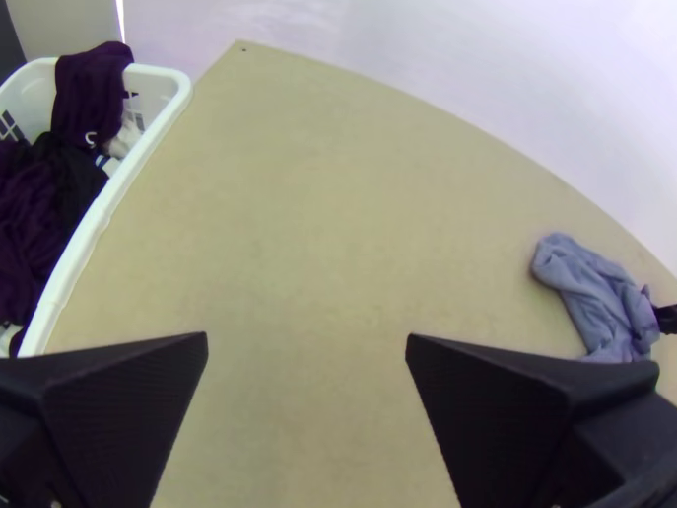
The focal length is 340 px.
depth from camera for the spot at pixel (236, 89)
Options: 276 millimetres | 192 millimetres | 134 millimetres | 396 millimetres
396 millimetres
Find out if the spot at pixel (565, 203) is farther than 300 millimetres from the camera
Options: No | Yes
Yes
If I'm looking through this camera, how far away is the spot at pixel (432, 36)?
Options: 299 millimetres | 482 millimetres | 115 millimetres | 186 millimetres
482 millimetres
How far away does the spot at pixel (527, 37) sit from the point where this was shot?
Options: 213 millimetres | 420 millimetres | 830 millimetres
420 millimetres
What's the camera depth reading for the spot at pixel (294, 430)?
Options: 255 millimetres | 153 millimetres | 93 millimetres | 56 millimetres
255 millimetres
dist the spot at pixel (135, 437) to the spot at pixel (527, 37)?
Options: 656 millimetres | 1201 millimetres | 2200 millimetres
656 millimetres
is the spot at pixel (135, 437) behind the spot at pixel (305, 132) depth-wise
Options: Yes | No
No
